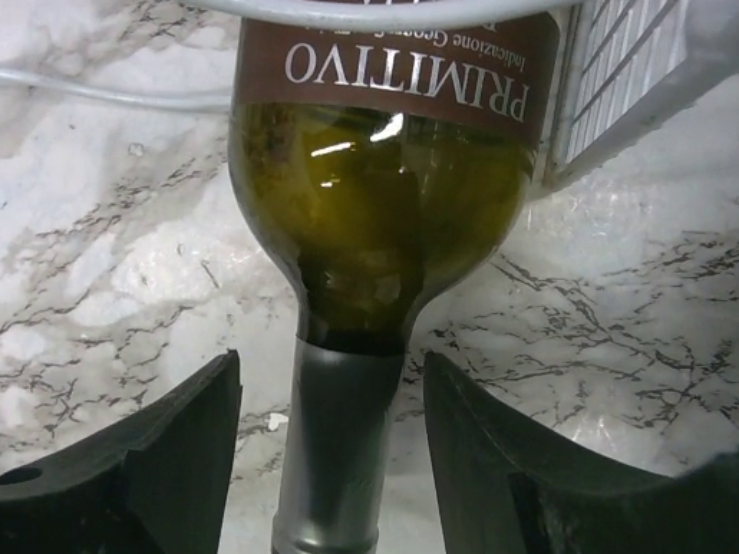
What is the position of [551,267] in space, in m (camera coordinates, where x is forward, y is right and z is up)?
(0.179, 0.057, 0.003)

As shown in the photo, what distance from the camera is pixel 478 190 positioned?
0.380 feet

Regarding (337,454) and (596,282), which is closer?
(337,454)

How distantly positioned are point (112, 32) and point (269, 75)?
0.121 metres

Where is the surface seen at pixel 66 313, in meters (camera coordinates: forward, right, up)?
(0.210, -0.116, -0.014)

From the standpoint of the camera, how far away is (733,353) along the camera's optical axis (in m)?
0.172

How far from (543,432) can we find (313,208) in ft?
0.203

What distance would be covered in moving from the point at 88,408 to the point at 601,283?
0.190 meters

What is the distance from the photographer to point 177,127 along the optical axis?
0.197 metres

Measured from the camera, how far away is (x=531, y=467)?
0.075 metres

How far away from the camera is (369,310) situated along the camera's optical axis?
0.129 metres

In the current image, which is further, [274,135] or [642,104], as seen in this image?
[274,135]

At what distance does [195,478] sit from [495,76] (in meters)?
0.096

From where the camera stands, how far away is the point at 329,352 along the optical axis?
5.27 inches

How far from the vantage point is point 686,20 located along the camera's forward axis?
0.186 ft

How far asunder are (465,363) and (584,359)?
37 mm

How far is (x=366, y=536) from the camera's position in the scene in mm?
143

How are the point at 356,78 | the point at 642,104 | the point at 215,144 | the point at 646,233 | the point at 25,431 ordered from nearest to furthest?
the point at 642,104
the point at 356,78
the point at 646,233
the point at 215,144
the point at 25,431

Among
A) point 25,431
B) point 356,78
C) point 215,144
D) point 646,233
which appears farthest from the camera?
point 25,431

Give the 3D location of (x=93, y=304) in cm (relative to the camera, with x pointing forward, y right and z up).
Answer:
(20.7, -10.4, -1.1)

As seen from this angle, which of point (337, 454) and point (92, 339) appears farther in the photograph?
point (92, 339)

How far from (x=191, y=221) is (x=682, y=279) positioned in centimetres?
16.2

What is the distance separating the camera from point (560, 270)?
17.9 cm
